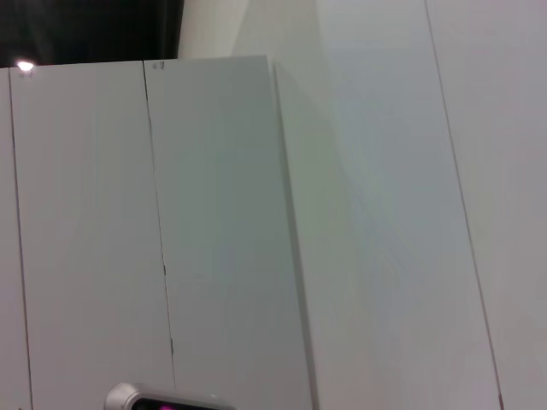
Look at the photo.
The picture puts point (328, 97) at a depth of 1.1 metres.
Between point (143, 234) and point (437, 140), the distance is 1.0 metres.
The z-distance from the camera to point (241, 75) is 1.6 metres.
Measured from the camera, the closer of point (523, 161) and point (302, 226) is point (523, 161).
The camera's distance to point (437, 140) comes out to 0.7 metres.
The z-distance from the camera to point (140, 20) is 4.2 metres.
